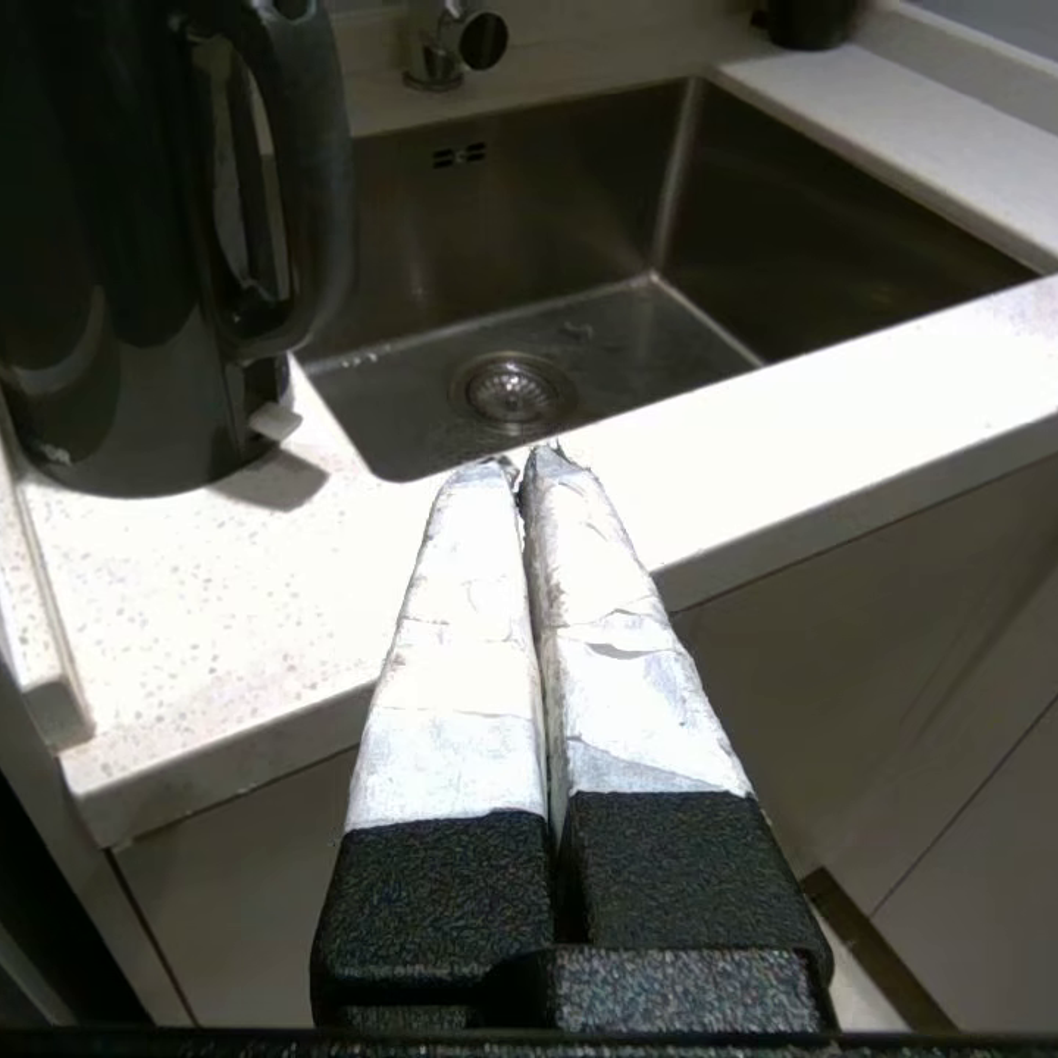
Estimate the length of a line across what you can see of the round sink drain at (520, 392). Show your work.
True size: about 11.2 cm
Edge pixels: (451, 392), (573, 392)
Apparent size = 573 - 451 = 122 px
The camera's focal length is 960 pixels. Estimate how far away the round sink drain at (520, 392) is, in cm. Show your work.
Depth = focal length * true size / apparent size = 960 * 11.2 / 122 = 88.1 cm
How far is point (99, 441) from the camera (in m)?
0.429
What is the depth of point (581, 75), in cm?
84.6
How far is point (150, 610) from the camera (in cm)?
40.6
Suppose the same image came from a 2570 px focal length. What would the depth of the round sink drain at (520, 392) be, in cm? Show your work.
Depth = focal length * true size / apparent size = 2570 * 11.2 / 122 = 235.9 cm
